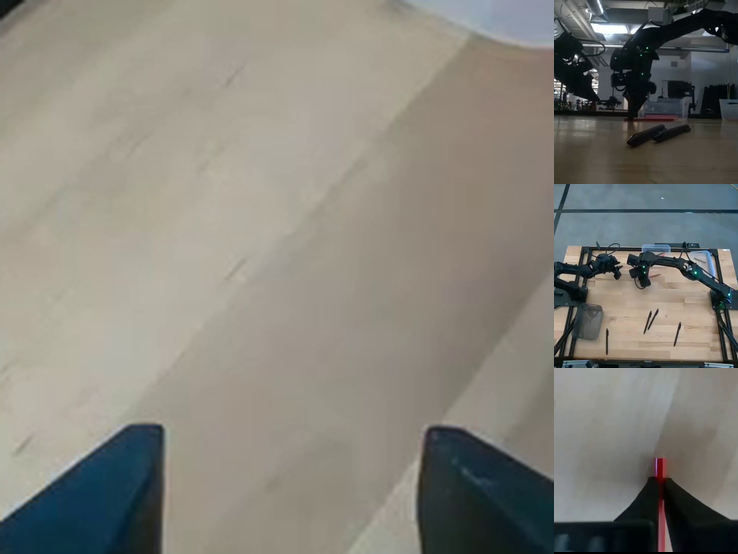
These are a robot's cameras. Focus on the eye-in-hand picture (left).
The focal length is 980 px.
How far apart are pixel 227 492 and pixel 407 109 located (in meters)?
0.104

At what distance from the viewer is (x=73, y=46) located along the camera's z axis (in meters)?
0.242

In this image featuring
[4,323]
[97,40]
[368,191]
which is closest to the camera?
[4,323]

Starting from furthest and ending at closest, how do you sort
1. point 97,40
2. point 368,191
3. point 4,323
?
point 97,40, point 368,191, point 4,323

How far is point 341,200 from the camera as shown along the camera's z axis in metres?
0.214

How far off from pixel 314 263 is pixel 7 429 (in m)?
0.071

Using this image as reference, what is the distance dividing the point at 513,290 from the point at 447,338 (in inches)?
0.73

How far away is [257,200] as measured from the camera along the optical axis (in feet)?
0.703

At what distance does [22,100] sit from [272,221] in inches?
2.77

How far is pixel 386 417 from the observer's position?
18.4 centimetres

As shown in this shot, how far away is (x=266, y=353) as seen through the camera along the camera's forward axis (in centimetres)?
19.2

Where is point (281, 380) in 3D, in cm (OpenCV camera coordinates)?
(0.0, 2.0, 18.8)

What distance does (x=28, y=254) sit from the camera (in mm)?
205

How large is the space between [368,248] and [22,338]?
7.4 cm

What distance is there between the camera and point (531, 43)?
24.4 centimetres

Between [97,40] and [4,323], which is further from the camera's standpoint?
[97,40]

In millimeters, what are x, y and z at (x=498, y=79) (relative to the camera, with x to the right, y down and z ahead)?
(52, -47, 237)

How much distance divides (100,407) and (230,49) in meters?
0.102

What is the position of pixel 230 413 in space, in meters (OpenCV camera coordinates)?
(-0.009, 0.026, 0.183)

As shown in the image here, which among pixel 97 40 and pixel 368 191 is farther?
pixel 97 40

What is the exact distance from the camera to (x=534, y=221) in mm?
212

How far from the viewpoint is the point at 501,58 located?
0.793 feet
